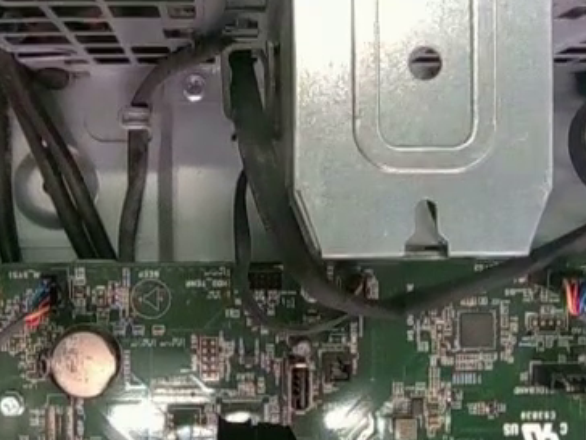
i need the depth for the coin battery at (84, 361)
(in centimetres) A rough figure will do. About 19 cm.
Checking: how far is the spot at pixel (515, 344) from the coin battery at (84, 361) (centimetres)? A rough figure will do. About 14 cm.
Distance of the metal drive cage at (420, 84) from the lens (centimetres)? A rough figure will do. About 12 cm.
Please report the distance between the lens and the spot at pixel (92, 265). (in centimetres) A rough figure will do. About 20 cm.
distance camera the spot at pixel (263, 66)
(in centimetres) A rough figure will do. About 14 cm.
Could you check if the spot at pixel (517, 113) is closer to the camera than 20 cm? Yes.
